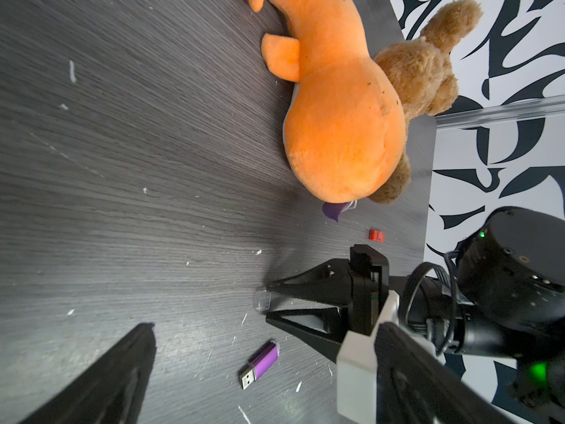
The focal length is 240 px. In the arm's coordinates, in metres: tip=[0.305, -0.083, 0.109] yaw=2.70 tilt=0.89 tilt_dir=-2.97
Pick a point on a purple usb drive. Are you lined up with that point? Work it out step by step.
Purple usb drive: pixel (267, 357)
Where the gripper would land if lowered vertically: (164, 282)
Offset right in the image: about 0.097 m
Offset up in the image: about -0.088 m
Image right, in the arm's axes = (cos(yaw), sin(yaw)) = (cos(2.70), sin(2.70)) = (-0.904, 0.427)
Image up, in the arm's axes = (-sin(yaw), cos(yaw)) = (-0.427, -0.904)
Move = offset right * image right + offset up * image up = 0.097 * (-0.904, 0.427) + (-0.088) * (-0.427, -0.904) = (-0.050, 0.121) m
Target = tip + move = (0.305, -0.083) + (-0.050, 0.121) = (0.255, 0.038) m
Length of the move = sqrt((-0.050)^2 + 0.121^2) = 0.131 m
Lined up (within 0.02 m)? 0.131 >= 0.02, so no
